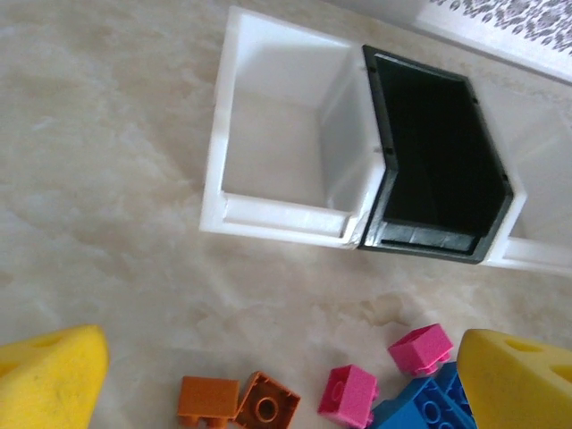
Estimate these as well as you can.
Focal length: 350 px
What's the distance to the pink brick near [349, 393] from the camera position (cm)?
Close to 21.5 centimeters.
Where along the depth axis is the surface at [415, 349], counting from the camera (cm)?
Maybe 24.4 centimeters.
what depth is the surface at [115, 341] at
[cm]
It's roughly 21.7 centimeters from the lens.
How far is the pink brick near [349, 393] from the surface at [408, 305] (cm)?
About 11.0 centimeters apart.
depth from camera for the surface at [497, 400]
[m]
Close to 0.079 meters.
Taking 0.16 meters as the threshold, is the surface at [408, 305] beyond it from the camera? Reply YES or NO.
YES
